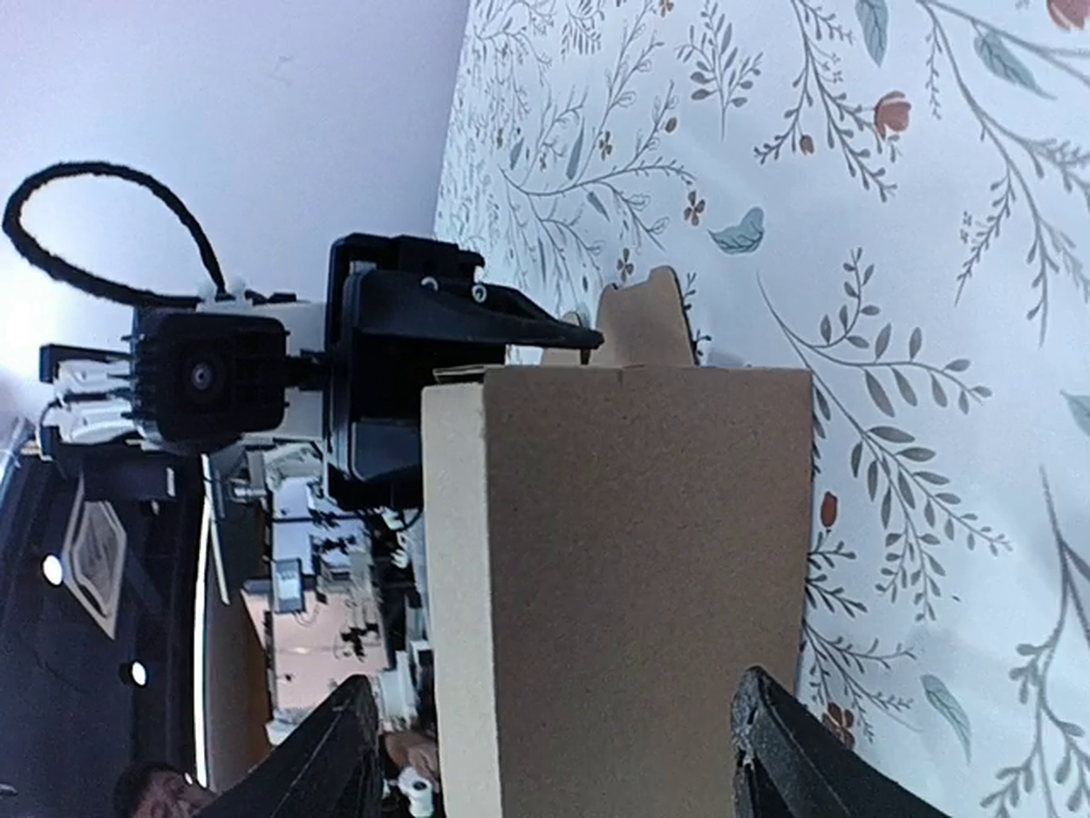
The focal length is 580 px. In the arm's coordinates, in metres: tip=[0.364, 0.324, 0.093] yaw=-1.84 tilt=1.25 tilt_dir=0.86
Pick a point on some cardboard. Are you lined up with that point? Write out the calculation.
Cardboard: at (619, 512)
Spot straight below the gripper: (877, 607)
Gap right in the image ≈ -0.021 m
Gap up in the image ≈ 0.030 m
Image right, in the arm's axes = (cos(yaw), sin(yaw)) = (cos(-1.84), sin(-1.84)) = (-0.266, -0.964)
Image up, in the arm's axes = (-sin(yaw), cos(yaw)) = (0.964, -0.266)
Move = gap right × image right + gap up × image up = -0.021 × (-0.266, -0.964) + 0.030 × (0.964, -0.266) = (0.035, 0.012) m
Target = tip + move = (0.364, 0.324) + (0.035, 0.012) = (0.399, 0.336) m
Distance to move = √(0.035² + 0.012²) = 0.037 m
Lined up (within 0.02 m)? 0.037 ≥ 0.02, so no
